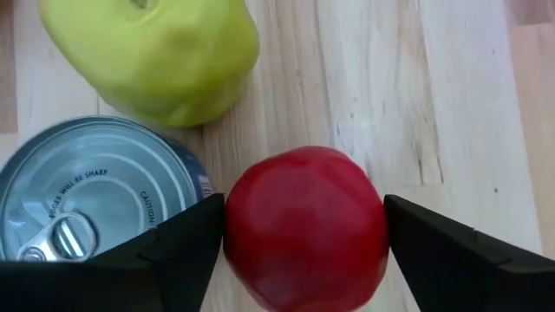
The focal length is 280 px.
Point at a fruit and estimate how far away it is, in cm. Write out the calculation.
Pixel: (162, 52)
Endpoints: (70, 63), (254, 63)
Size in pixels = 254 − 70 = 184 px
True size ≈ 6.2 cm
Depth = focal length × true size / size in pixels = 280 × 6.2 / 184 = 9.4 cm
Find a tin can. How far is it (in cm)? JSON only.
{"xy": [99, 180], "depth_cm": 11.1}
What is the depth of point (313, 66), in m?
0.148
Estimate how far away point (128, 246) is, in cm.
6.4
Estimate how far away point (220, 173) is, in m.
0.145
